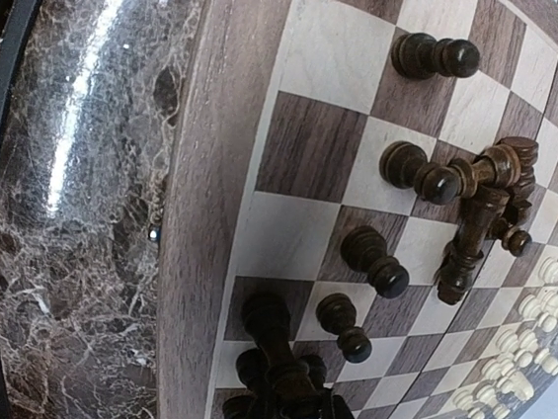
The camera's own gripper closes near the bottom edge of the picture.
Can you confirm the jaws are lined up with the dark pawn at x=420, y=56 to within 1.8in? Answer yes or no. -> No
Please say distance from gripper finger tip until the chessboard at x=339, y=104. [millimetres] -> 92
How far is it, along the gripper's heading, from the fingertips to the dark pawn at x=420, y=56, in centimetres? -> 3.5
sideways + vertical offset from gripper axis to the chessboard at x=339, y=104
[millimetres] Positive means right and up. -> 12, 82
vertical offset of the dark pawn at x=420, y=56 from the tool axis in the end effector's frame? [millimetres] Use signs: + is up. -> 98
